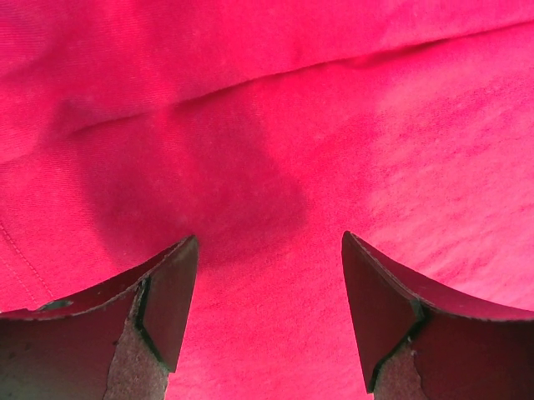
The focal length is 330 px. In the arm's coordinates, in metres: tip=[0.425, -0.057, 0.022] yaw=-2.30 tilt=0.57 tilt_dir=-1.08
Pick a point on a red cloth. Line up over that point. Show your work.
Red cloth: pixel (262, 128)
Where the gripper would land: (264, 233)
Error right in the picture ≈ -0.001 m
Error up in the picture ≈ 0.050 m
Picture right, in the arm's axes = (cos(yaw), sin(yaw)) = (cos(-2.30), sin(-2.30)) = (-0.666, -0.746)
Picture up, in the arm's axes = (-sin(yaw), cos(yaw)) = (0.746, -0.666)
Move = error right × picture right + error up × picture up = -0.001 × (-0.666, -0.746) + 0.050 × (0.746, -0.666) = (0.038, -0.033) m
New position = tip + move = (0.425, -0.057) + (0.038, -0.033) = (0.463, -0.090) m
Distance to move = √(0.038² + (-0.033)²) = 0.050 m
Lined up already (within 0.02 m)? 0.050 ≥ 0.02, so no
